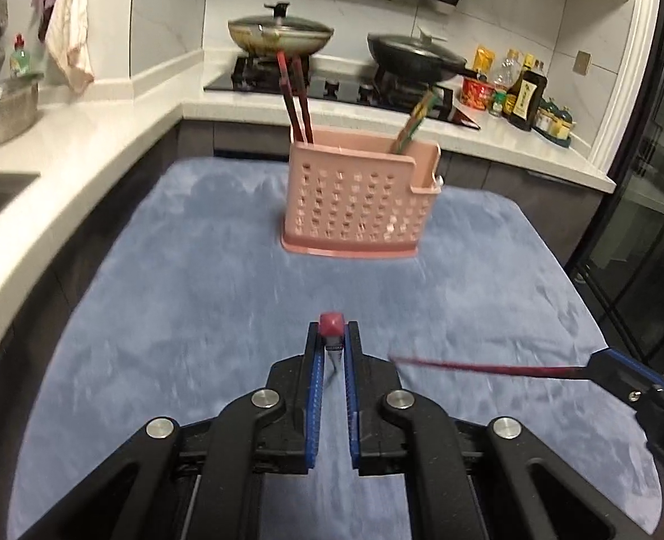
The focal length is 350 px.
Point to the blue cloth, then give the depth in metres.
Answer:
(198,304), 0.353 metres

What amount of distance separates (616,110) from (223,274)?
1.271 m

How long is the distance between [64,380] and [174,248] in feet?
0.720

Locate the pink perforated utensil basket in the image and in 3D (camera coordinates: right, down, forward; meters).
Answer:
(361, 201), at (0.034, -0.080, 0.393)

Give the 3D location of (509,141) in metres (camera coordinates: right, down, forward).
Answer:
(0.519, -0.366, 0.859)

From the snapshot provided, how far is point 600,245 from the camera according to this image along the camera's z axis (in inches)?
39.35

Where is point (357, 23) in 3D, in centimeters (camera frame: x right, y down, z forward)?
(9.4, -90.5, 103.4)

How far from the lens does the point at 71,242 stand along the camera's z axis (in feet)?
1.227

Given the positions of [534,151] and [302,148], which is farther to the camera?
[534,151]

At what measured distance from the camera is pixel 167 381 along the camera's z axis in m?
0.282

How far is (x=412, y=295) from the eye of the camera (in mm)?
414

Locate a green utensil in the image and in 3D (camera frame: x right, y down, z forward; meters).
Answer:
[414, 122], at (0.100, -0.177, 0.381)

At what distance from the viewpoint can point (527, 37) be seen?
1027mm

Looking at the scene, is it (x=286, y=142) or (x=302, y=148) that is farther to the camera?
(x=286, y=142)

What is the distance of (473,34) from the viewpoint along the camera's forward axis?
1.044 meters

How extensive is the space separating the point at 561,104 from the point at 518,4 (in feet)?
1.501

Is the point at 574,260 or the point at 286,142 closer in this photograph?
the point at 286,142

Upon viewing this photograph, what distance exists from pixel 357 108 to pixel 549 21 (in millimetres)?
1099

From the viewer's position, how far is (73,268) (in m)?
0.390

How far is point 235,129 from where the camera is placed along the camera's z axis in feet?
2.433
